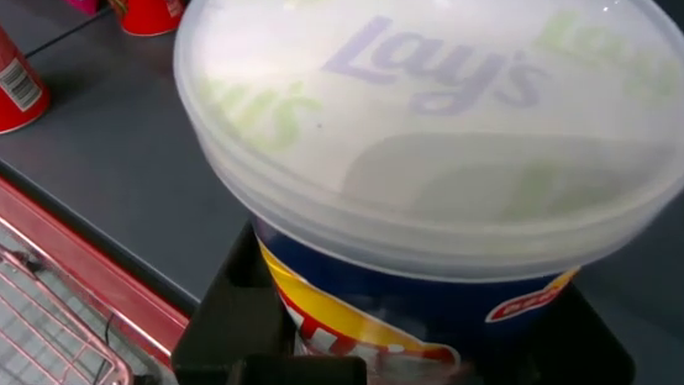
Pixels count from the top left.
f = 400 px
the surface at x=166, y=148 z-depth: 31.3cm
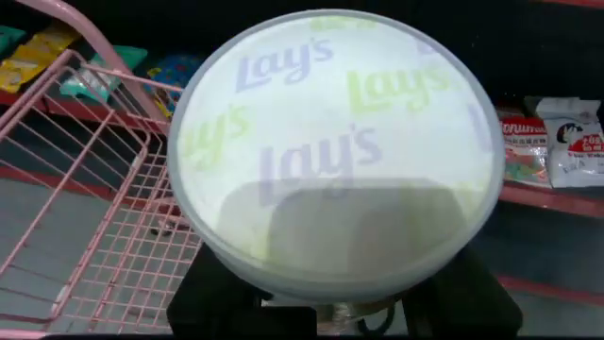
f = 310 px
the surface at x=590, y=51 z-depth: 70.3cm
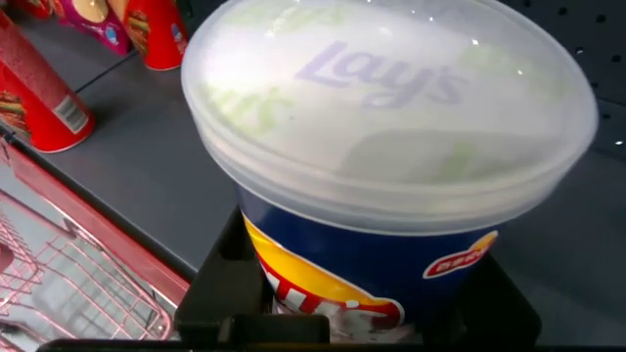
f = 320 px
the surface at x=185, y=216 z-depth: 28.7cm
